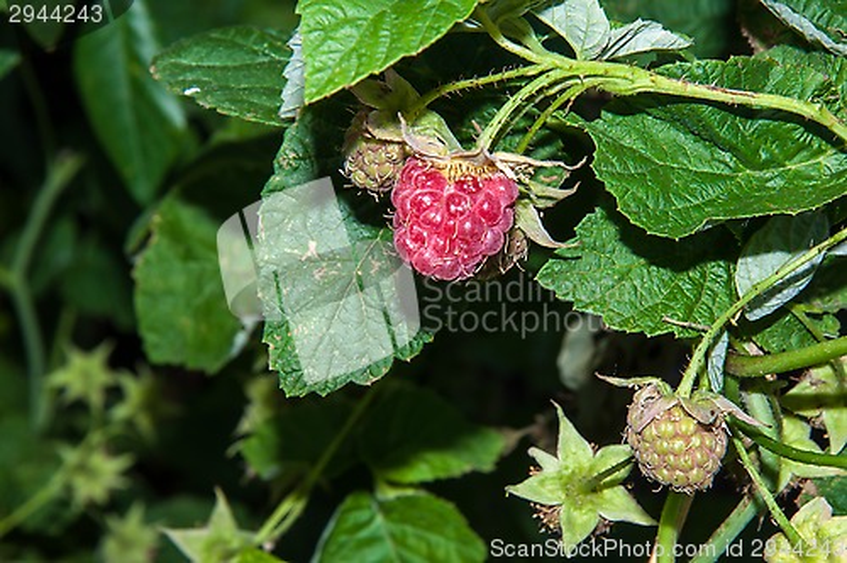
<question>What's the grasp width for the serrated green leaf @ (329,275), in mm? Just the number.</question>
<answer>23</answer>
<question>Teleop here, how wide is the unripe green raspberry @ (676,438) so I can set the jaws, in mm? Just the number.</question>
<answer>15</answer>
